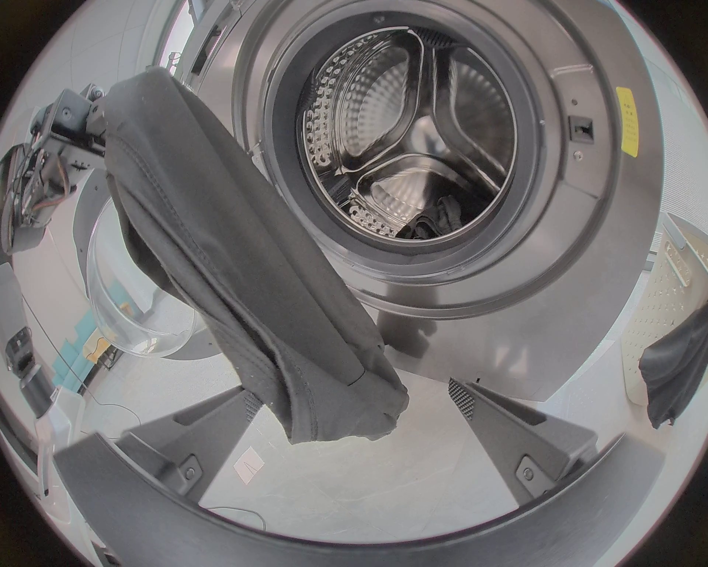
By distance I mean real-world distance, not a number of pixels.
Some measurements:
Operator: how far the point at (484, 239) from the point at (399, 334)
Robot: 22.9 cm
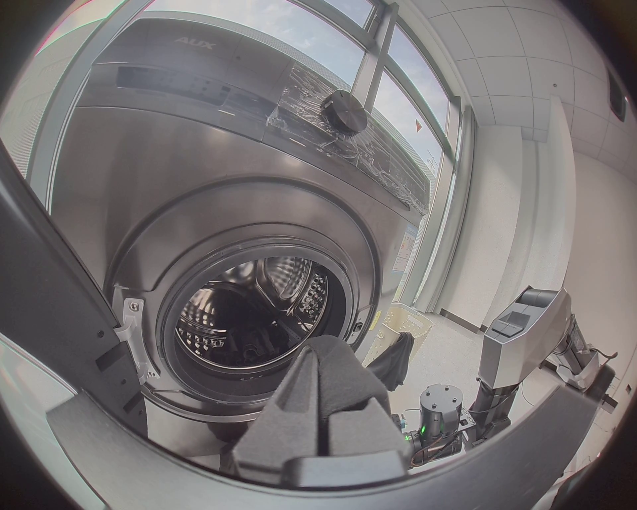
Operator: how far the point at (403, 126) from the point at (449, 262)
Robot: 156.0 cm
